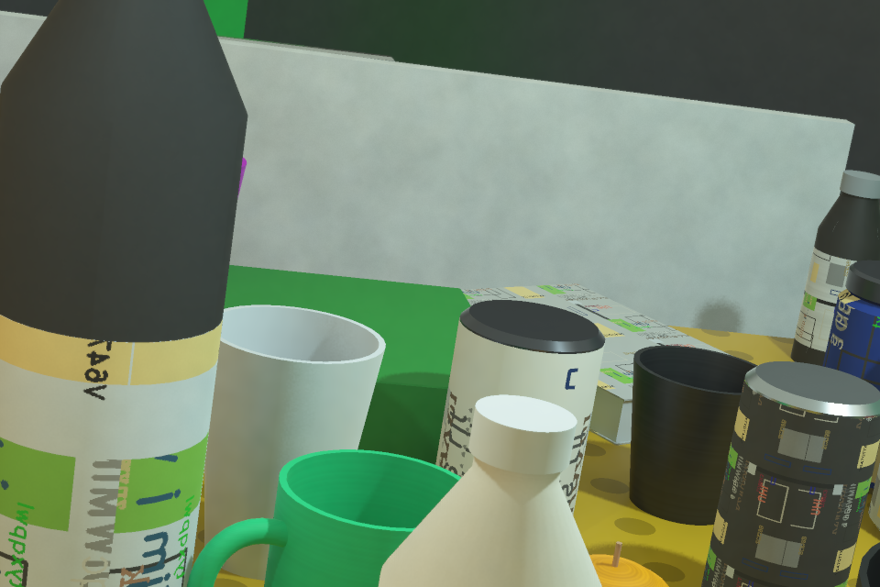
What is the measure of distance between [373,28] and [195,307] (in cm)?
351.2

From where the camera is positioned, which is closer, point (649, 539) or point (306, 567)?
point (306, 567)

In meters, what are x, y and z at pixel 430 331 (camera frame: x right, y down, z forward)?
(-0.006, 0.022, 1.043)

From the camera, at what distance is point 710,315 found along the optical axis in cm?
154.3

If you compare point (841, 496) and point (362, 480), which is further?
point (841, 496)

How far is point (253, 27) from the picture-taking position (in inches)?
168.55

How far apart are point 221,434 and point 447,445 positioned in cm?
14.1

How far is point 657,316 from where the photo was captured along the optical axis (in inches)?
60.48

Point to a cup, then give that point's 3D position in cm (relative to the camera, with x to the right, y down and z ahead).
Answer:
(280, 408), at (-7.0, 5.0, 78.5)

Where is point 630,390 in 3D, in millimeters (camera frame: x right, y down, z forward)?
(115, 58, 1079)

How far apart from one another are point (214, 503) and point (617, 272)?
755mm

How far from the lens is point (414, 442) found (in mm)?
955

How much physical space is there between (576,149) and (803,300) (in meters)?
0.27

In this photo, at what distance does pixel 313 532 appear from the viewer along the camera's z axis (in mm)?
683

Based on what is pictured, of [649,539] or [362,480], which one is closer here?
[362,480]

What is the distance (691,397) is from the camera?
36.78 inches

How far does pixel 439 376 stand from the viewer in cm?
96.5

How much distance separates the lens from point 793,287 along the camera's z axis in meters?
1.55
